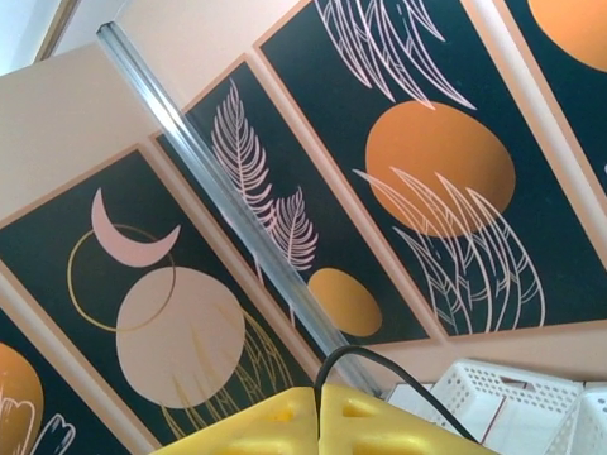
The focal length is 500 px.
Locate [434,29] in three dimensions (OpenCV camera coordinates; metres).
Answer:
(0.165, -0.249, 0.625)

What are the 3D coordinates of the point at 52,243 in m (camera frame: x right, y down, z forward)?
(-0.403, 0.025, 0.801)

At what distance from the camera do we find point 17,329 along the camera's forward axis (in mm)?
739

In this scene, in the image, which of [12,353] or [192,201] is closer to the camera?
[12,353]

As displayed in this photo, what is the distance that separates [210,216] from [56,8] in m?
2.80

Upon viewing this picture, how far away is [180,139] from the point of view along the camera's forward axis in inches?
38.61

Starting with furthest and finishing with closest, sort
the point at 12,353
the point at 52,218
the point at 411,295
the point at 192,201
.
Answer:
the point at 192,201
the point at 411,295
the point at 52,218
the point at 12,353

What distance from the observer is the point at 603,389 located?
2.136ft

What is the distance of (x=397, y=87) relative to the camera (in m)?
0.70

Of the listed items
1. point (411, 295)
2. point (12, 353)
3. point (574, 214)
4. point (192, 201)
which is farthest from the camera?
point (192, 201)

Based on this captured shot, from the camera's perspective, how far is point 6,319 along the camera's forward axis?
734mm

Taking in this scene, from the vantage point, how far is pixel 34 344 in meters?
0.75

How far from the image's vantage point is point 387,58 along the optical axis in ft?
2.24

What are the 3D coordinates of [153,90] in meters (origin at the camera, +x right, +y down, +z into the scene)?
(-0.287, -0.263, 0.958)

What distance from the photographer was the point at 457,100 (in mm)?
660

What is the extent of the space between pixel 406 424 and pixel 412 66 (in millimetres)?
657

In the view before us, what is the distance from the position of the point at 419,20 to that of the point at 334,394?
2.076 ft

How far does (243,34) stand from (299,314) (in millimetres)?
577

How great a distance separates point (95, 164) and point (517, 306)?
2.465 ft

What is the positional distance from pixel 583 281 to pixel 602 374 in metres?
0.18

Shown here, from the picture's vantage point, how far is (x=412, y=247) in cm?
84.6

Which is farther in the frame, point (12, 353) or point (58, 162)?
point (58, 162)
